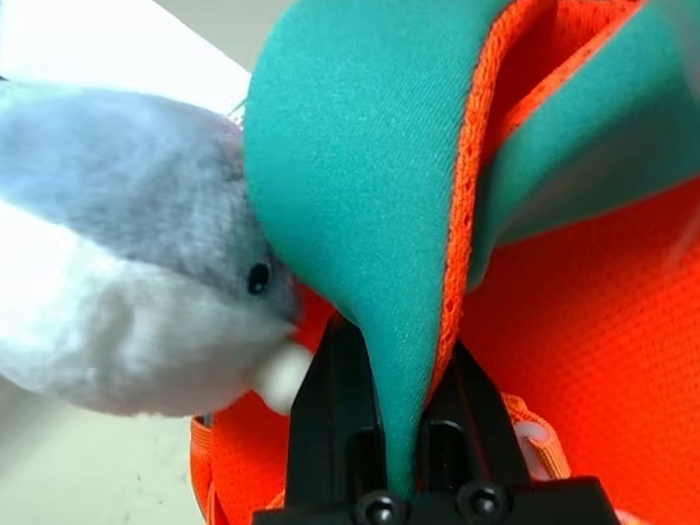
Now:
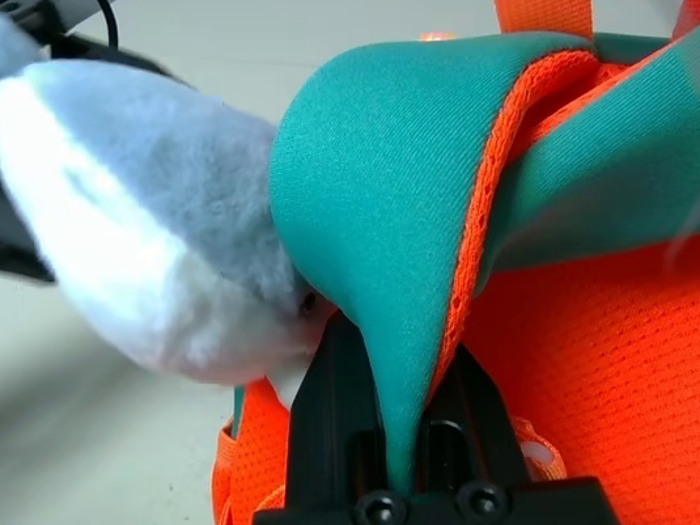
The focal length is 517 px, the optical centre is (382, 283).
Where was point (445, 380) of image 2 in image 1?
on the gripper
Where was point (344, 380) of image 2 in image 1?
on the gripper
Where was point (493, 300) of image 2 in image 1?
hidden
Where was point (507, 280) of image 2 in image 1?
hidden
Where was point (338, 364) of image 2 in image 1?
on the gripper
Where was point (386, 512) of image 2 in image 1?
on the gripper
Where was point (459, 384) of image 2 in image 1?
on the gripper
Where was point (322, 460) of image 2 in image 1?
on the gripper
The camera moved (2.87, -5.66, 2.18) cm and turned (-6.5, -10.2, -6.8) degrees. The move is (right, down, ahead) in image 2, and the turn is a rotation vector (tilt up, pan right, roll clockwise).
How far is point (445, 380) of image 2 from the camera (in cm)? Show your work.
Same point in image 1: it moves with the camera, so can't triangulate
Estimated depth ≈ 9.6 cm
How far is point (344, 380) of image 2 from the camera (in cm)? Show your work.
Same point in image 1: it moves with the camera, so can't triangulate
Estimated depth ≈ 9.8 cm
